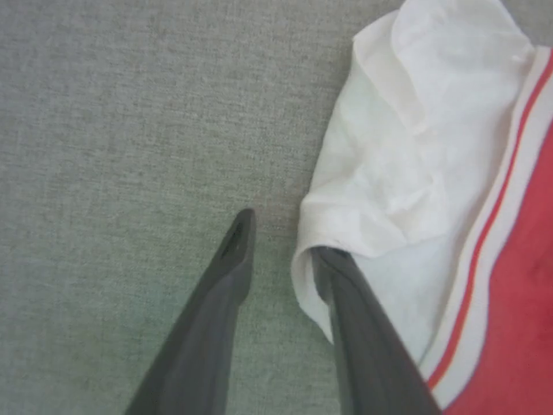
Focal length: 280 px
> Estimate, in the real 3D scene, the distance from the spot at <150, 229> to the white sleeve at <421, 144>.
I get 10.4cm.
> how far apart the spot at <131, 345> and the spot at <350, 18>
The distance is about 15.3cm.
> Estimate the distance between the camera and the spot at <131, 345>.
10.7cm or so.
